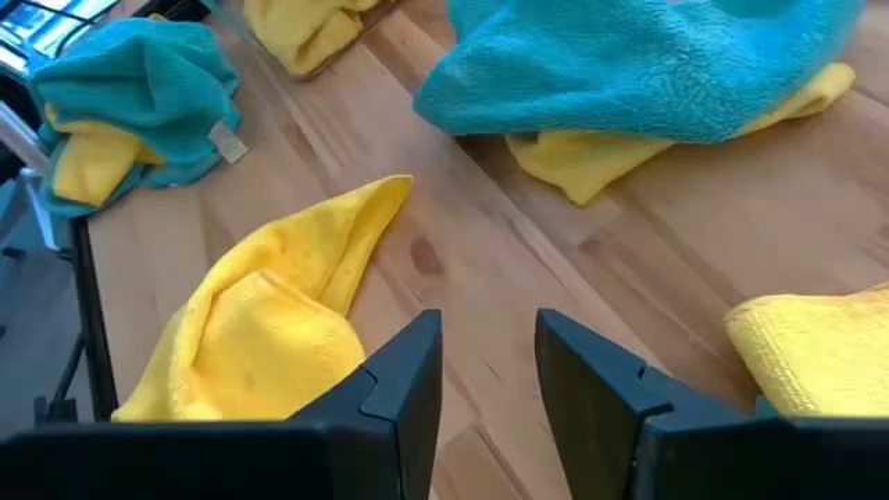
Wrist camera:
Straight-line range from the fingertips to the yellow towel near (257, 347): 19.6 centimetres.
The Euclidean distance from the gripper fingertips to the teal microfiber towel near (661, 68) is 18.8 centimetres.
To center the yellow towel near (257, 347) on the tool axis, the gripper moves 12.3 centimetres left and 8.7 centimetres down.
